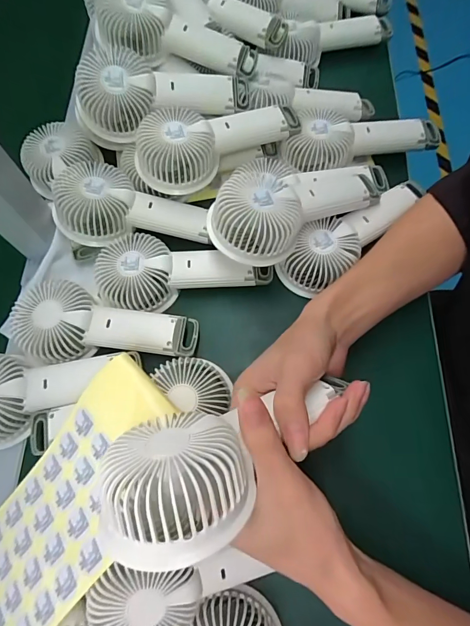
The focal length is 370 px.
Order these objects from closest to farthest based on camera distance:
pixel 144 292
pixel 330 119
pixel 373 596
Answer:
pixel 373 596
pixel 144 292
pixel 330 119

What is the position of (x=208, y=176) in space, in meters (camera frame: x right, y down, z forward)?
(-0.029, -0.150, 0.404)

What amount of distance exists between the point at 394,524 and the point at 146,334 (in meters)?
0.271

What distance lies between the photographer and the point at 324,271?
0.381 meters

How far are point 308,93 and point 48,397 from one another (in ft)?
1.457

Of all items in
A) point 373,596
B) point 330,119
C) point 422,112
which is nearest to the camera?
point 373,596

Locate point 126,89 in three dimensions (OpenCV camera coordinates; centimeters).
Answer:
(-11.1, -22.9, 37.9)

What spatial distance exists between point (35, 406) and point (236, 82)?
1.309 feet

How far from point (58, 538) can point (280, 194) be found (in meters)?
0.338

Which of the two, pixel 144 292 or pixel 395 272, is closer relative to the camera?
pixel 395 272

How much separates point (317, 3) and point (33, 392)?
0.598m

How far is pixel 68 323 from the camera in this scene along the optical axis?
356 millimetres

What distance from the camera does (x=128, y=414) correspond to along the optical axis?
0.956 feet

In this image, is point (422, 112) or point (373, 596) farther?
point (422, 112)

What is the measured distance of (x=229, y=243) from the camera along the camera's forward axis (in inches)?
13.63

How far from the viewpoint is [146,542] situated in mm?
184

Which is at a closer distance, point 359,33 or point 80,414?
point 80,414

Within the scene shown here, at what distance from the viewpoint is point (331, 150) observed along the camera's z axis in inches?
16.54

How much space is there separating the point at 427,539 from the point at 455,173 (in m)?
0.335

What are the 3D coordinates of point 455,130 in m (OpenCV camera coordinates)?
(0.796, -0.665, 1.352)

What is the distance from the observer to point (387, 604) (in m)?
0.233

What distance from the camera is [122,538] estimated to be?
0.189 metres

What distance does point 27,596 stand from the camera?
0.917ft
